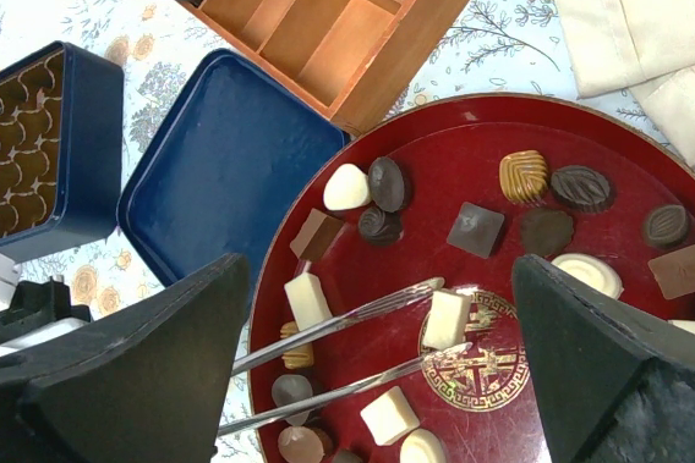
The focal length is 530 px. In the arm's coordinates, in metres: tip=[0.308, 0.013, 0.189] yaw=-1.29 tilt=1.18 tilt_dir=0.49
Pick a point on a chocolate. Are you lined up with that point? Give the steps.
Chocolate: at (585, 191)
Spot straight below the gripper: (524, 300)
Offset right in the image ≈ 0.040 m
Offset up in the image ≈ 0.057 m
Image right, in the arm's axes = (cos(yaw), sin(yaw)) = (cos(-1.29), sin(-1.29)) = (0.277, -0.961)
Image up, in the arm's axes = (-sin(yaw), cos(yaw)) = (0.961, 0.277)
Move = offset right * image right + offset up * image up = 0.040 * (0.277, -0.961) + 0.057 * (0.961, 0.277) = (0.066, -0.023) m
Target = tip + move = (0.308, 0.013) + (0.066, -0.023) = (0.374, -0.010) m
Length of the move = sqrt(0.066^2 + (-0.023)^2) = 0.070 m
Lined up (within 0.02 m)? 0.070 >= 0.02, so no
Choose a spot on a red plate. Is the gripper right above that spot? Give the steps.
Red plate: at (452, 138)
Spot straight below the gripper: (524, 300)
Offset right in the image ≈ -0.037 m
Offset up in the image ≈ 0.105 m
Image right, in the arm's axes = (cos(yaw), sin(yaw)) = (cos(-1.29), sin(-1.29)) = (0.277, -0.961)
Image up, in the arm's axes = (-sin(yaw), cos(yaw)) = (0.961, 0.277)
Move = offset right * image right + offset up * image up = -0.037 * (0.277, -0.961) + 0.105 * (0.961, 0.277) = (0.091, 0.065) m
Target = tip + move = (0.308, 0.013) + (0.091, 0.065) = (0.399, 0.078) m
Length of the move = sqrt(0.091^2 + 0.065^2) = 0.112 m
Lined up (within 0.02 m)? 0.112 >= 0.02, so no
